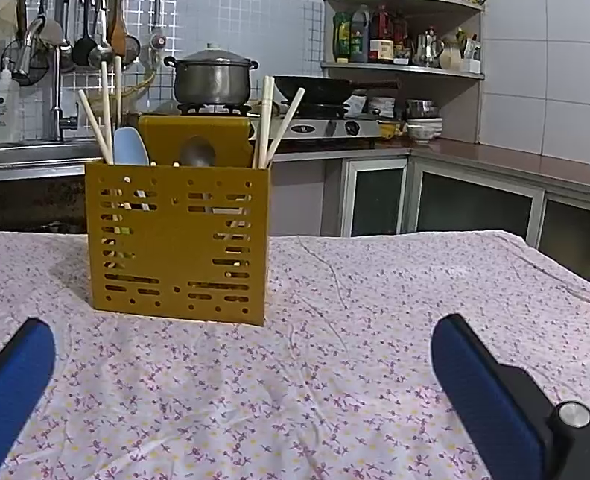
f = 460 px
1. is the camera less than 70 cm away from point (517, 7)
Nope.
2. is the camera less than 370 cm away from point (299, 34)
Yep.
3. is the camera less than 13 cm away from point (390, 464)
Nope.
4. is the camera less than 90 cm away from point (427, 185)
Nope.
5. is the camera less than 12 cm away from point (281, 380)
Nope.
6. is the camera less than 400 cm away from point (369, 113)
Yep.
